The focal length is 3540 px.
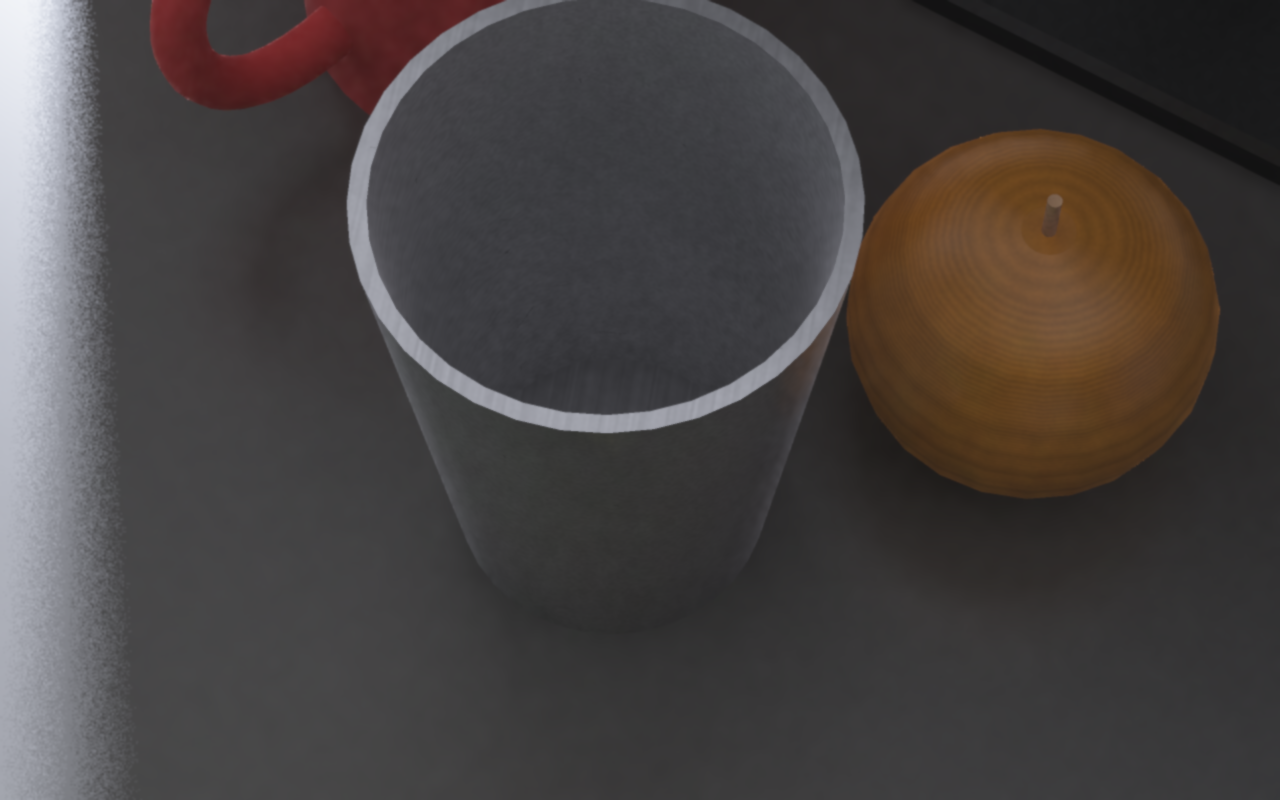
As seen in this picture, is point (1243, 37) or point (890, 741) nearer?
point (890, 741)

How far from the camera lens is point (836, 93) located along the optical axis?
678 millimetres

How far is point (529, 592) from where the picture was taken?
617 millimetres

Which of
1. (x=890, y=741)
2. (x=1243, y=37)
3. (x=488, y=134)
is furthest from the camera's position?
(x=1243, y=37)

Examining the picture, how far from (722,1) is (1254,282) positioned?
0.12m

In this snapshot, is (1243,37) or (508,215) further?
(1243,37)

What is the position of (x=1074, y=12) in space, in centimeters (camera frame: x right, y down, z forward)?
(8.3, -7.4, 67.4)

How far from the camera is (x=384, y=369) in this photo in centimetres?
65.2

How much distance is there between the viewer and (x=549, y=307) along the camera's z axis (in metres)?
0.63

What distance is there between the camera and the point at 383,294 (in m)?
0.54

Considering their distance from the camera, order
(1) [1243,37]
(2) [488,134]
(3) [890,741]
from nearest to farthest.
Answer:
(2) [488,134] → (3) [890,741] → (1) [1243,37]

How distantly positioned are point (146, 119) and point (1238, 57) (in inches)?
8.19

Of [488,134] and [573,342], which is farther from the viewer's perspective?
[573,342]

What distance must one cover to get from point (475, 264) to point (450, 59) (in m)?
0.06

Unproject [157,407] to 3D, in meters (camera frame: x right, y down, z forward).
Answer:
(-0.088, 0.001, 0.649)

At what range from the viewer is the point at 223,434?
2.120 ft

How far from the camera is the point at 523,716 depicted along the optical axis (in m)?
0.62

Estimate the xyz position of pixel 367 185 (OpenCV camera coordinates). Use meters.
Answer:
(-0.042, -0.033, 0.547)

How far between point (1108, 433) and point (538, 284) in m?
0.10

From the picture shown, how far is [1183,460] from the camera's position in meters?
0.64

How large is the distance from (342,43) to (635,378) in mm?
83

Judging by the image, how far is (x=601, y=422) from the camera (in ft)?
1.73
